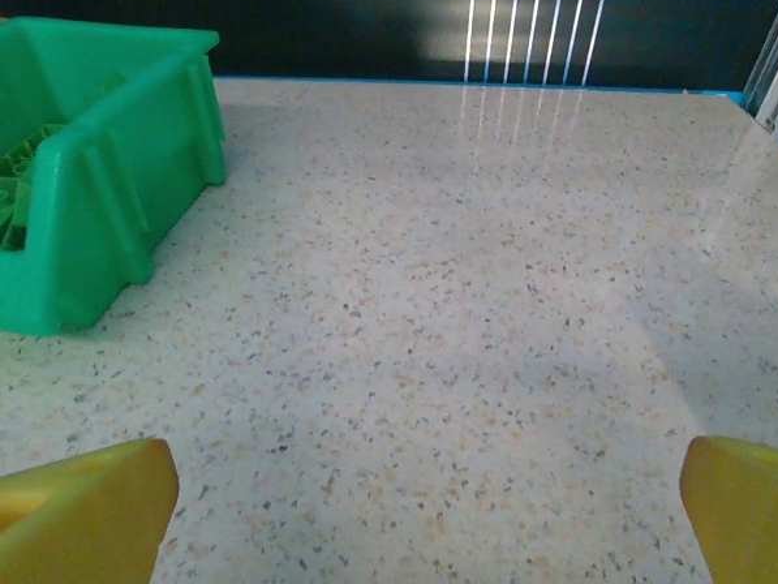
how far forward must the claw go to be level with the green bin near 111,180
12.9 cm
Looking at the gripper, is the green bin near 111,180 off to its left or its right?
left
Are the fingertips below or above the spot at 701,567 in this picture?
above
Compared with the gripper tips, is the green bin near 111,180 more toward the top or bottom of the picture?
top
